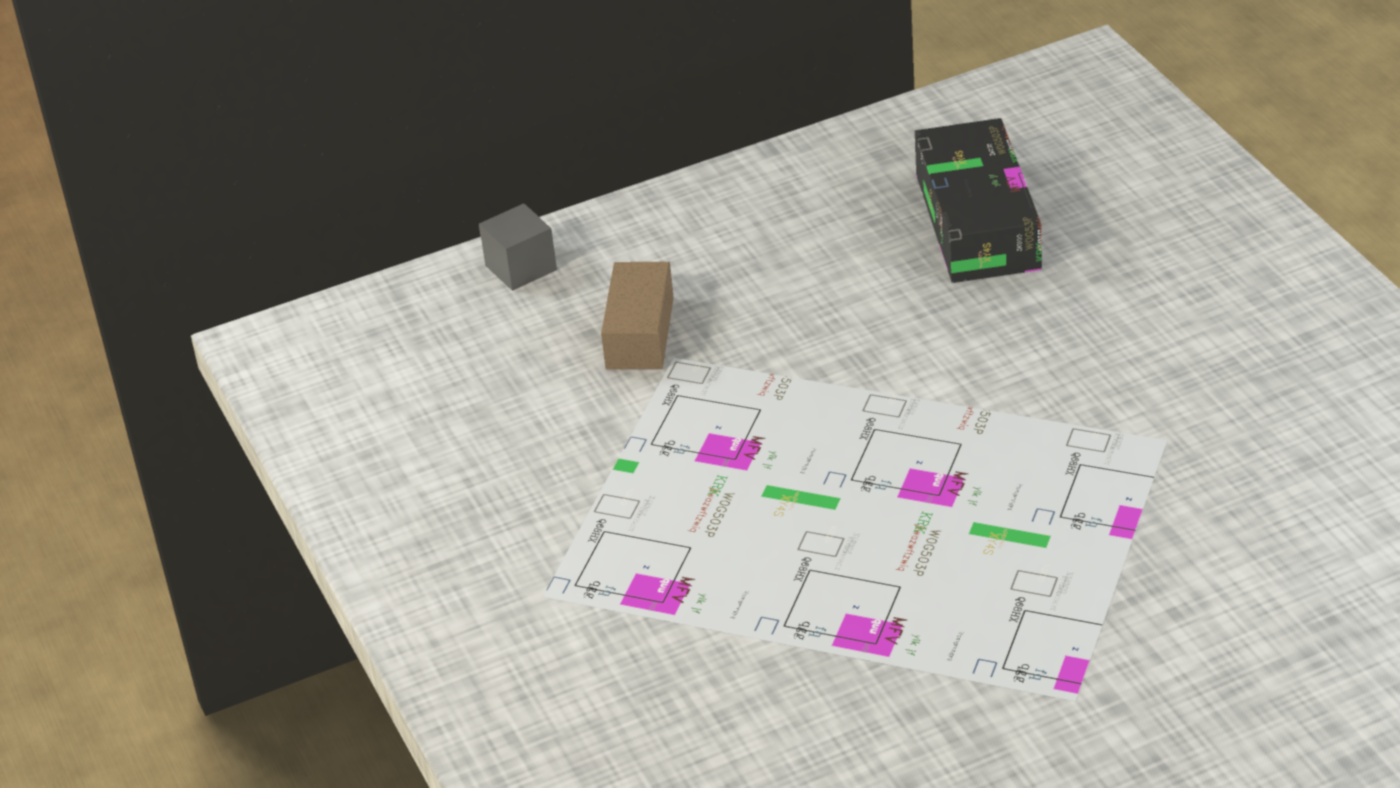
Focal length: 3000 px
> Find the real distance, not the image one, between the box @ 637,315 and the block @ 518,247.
It comes to 0.10 meters.
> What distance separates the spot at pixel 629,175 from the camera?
The camera is 2.32 meters from the spot at pixel 629,175.
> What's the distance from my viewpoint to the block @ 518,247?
Roughly 1.83 meters.
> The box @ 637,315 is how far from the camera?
Close to 1.77 meters.
